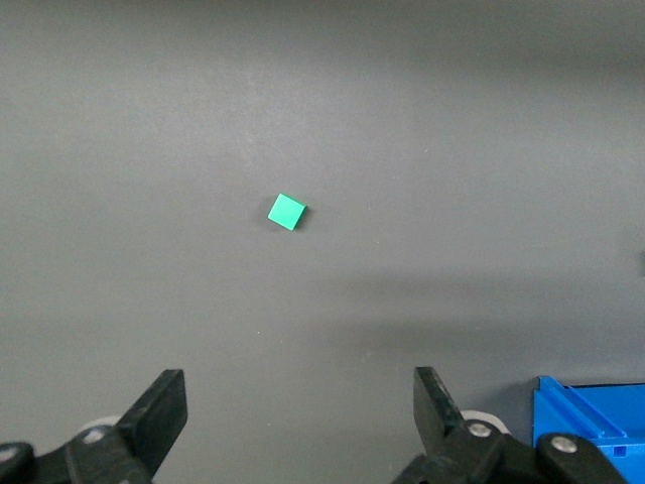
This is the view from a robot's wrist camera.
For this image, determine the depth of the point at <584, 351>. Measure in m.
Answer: That's 0.550 m.
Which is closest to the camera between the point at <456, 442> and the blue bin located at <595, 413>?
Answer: The point at <456, 442>, I think.
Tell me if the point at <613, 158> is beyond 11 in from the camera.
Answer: yes
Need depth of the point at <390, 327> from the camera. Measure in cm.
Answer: The point at <390, 327> sits about 55.1 cm away.
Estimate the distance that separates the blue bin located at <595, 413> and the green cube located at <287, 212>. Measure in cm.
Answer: It comes to 45.2 cm.
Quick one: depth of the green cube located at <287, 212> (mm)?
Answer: About 504 mm.
